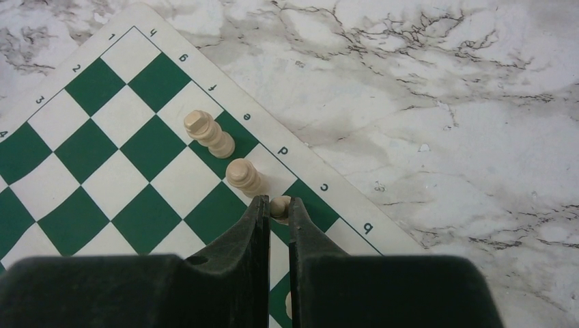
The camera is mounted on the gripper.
1. What's the spatial distance between the surface at x=200, y=104 and the surface at x=534, y=203 in centimetres?
23.3
2. How far into the scene is the surface at x=534, y=203, counting from the camera in centimetres?
18.4
3. The surface at x=220, y=156 — depth in centimetres?
20.1
4. What's the z-distance of the surface at x=551, y=34 from the camera in centimetres?
20.9
5. What's the distance from my viewpoint to the surface at x=118, y=220 in centimetres?
20.3
6. The surface at x=523, y=234 is how far from the camera in centimetres?
18.0
7. the depth at the surface at x=356, y=128 in centimetres?
20.5
